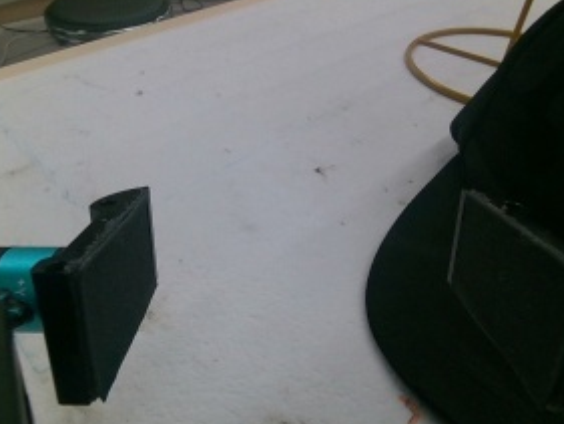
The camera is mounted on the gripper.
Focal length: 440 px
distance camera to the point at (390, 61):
39 cm
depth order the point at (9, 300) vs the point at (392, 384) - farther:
the point at (392, 384)
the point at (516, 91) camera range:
21 cm
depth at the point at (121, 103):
32 cm
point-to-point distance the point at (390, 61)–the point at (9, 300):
37 cm
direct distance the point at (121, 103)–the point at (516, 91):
25 cm
